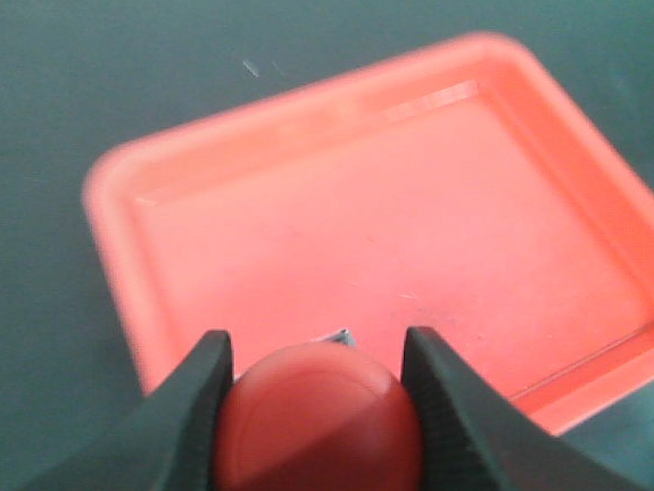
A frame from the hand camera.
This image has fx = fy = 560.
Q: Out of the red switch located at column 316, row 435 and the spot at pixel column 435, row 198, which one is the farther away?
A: The spot at pixel column 435, row 198 is the farther one.
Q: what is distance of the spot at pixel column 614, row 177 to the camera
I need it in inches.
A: It's about 15.1 inches away.
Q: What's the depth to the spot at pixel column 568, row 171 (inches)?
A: Somewhere near 16.1 inches.
